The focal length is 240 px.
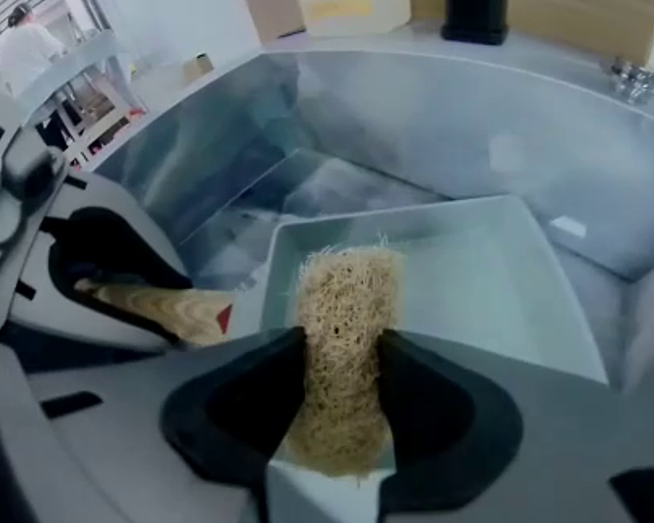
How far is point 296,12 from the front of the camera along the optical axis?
0.27 meters

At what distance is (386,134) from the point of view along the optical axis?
0.20 metres

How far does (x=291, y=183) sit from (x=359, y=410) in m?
0.24

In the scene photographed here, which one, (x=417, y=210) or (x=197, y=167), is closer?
(x=417, y=210)

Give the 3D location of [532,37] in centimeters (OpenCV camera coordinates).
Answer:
(17.1, -17.9, 10.8)

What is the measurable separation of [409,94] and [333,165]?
14.3 cm

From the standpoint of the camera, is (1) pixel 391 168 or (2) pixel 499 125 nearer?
(2) pixel 499 125

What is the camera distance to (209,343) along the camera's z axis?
15.2 centimetres

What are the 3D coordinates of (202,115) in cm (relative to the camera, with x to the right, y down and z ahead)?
(-12.8, -14.0, 20.3)

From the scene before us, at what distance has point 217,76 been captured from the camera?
0.19m

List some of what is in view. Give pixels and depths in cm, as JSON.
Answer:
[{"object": "pan", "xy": [493, 280], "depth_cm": 16.4}, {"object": "scrubber", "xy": [344, 302], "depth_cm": 10.3}]

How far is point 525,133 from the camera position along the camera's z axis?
112 millimetres

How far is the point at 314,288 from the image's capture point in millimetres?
107

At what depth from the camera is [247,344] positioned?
85 millimetres

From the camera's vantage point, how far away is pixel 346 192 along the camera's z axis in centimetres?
25.1

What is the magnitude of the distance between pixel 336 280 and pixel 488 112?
0.14 metres

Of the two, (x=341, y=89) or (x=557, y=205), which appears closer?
(x=557, y=205)
